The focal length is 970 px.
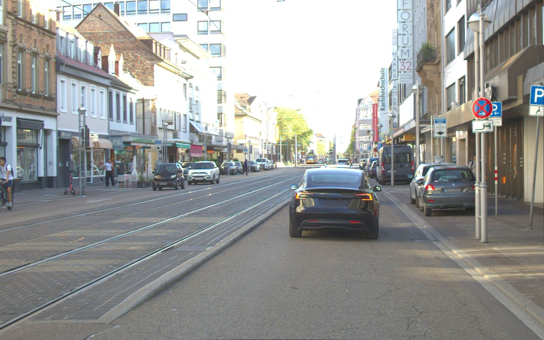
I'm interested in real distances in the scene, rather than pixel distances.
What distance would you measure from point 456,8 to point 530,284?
161 ft

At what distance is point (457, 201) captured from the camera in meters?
27.1

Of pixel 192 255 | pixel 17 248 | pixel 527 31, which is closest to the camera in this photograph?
pixel 192 255

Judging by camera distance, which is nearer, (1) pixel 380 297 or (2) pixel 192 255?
(1) pixel 380 297

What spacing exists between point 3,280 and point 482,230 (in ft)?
41.6

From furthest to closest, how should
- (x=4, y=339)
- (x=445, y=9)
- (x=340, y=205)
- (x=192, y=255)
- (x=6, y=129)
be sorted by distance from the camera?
(x=445, y=9), (x=6, y=129), (x=340, y=205), (x=192, y=255), (x=4, y=339)

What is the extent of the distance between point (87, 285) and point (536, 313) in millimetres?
5421

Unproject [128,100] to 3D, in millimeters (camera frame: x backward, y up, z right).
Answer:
(-73408, 4952, -10698)

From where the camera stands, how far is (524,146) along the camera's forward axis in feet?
115

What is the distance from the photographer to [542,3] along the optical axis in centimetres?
3105

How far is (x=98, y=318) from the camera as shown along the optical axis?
938cm

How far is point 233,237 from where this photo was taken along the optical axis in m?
19.5

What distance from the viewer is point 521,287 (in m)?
12.4

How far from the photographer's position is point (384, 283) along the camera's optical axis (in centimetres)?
1286

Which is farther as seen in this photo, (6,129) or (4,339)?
(6,129)

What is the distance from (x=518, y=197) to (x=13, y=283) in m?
28.2

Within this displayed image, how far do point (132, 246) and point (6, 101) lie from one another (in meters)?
31.4

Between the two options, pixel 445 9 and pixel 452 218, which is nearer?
pixel 452 218

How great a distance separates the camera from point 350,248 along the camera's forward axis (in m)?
18.3

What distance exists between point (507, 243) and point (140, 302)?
10349mm

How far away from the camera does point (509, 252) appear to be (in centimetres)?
1711

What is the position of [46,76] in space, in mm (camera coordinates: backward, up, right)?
(-53911, 4945, -12424)

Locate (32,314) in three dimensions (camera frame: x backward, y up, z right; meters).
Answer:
(-9.79, -1.48, -2.40)
